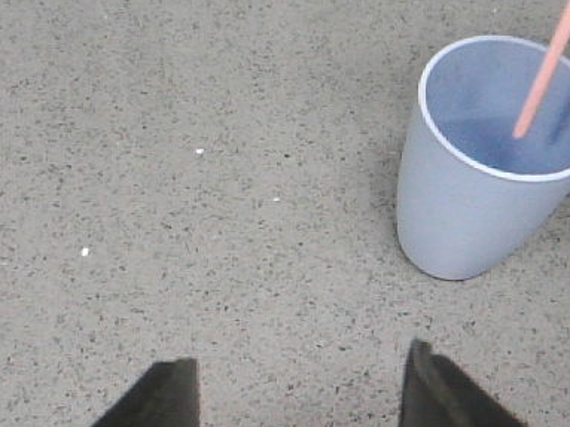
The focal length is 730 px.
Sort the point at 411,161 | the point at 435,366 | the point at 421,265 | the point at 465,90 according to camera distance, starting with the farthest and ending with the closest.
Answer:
the point at 421,265
the point at 465,90
the point at 411,161
the point at 435,366

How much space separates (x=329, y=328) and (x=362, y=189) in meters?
0.087

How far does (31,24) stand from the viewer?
1.488 feet

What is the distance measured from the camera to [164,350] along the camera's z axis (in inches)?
13.41

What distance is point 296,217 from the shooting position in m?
0.388

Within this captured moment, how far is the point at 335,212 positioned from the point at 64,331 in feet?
0.492

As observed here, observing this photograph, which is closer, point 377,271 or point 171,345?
point 171,345

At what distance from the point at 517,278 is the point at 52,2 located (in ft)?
1.067

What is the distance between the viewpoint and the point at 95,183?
39.1cm

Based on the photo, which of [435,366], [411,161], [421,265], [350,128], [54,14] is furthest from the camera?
[54,14]

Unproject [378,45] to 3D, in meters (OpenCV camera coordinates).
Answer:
(0.060, -0.107, 0.467)

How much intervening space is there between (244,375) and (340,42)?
0.757ft

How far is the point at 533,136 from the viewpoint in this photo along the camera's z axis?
1.116 ft

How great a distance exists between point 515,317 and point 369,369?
0.081 meters

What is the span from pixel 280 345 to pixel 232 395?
0.108 ft

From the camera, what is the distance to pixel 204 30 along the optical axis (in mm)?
462

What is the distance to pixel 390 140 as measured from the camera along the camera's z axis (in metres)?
0.423

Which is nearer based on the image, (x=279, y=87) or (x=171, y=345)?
(x=171, y=345)

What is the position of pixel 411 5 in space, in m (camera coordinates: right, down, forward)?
(0.084, -0.139, 0.491)

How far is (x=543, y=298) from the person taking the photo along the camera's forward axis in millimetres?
371

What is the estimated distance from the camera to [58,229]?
0.373 m

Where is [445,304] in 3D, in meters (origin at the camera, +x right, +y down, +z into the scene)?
(0.081, 0.046, 0.365)

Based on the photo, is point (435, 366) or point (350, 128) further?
point (350, 128)
